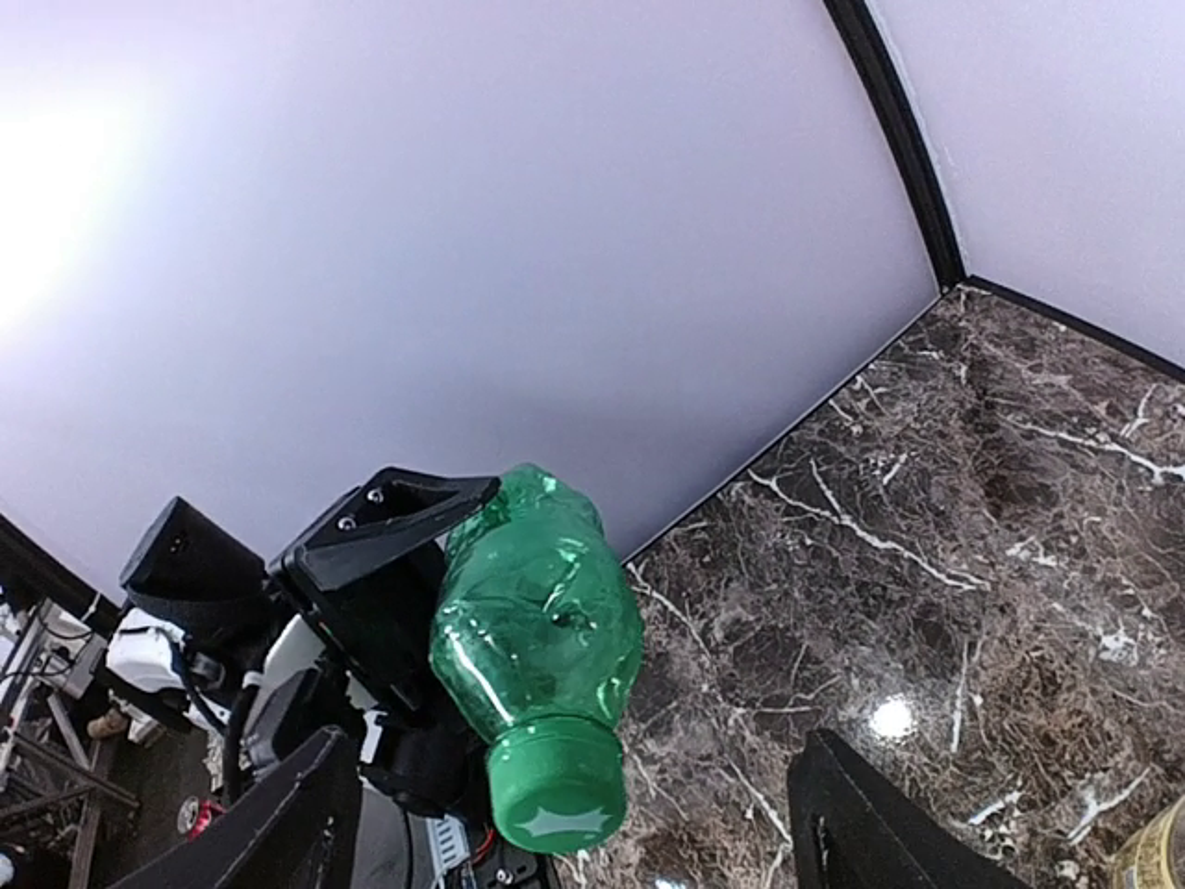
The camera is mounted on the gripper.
[request] Claim one says the green cap located at (558, 782) is the smaller object; claim two says the green bottle located at (537, 630) is the smaller object. Which is wrong, claim one or claim two?
[reply] claim two
[request] If a gripper can open just wide enough to grasp the green bottle located at (537, 630), can it open wide enough to grasp the green cap located at (558, 782)?
[reply] yes
[request] With scissors working up from the picture's bottom, which of the green bottle located at (537, 630) or the green cap located at (558, 782) do they reach first?
[reply] the green cap
[request] Which of the green bottle located at (537, 630) or the green cap located at (558, 782) sits with a smaller gap to the image's upper border?
[reply] the green bottle
